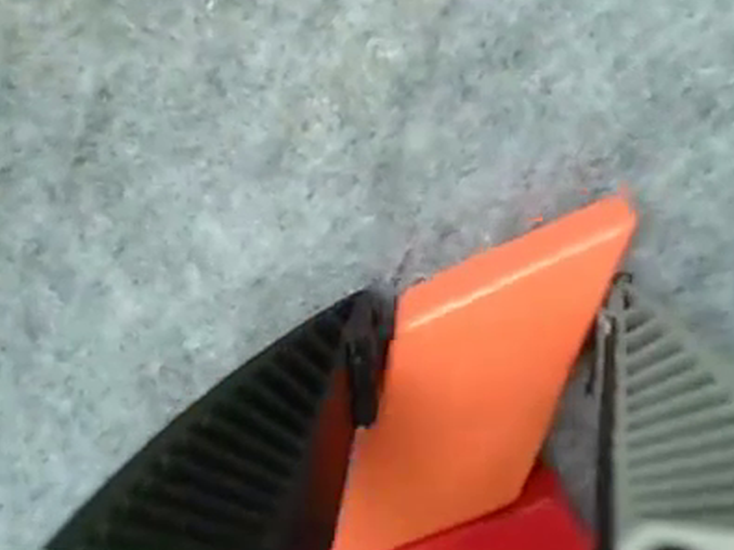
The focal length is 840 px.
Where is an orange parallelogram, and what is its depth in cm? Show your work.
Location: (487, 340)
Endpoints: (391, 346), (553, 416)
Size in the image = √((553 - 391)² + (416 - 346)²) = 176 px
Physical size ≈ 2.5 cm
Distance from the camera = focal length · physical size / size in the image = 840 · 2.5 / 176 = 11.9 cm
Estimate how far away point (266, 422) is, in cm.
9.8
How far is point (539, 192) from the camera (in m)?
0.104
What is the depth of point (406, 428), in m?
0.115
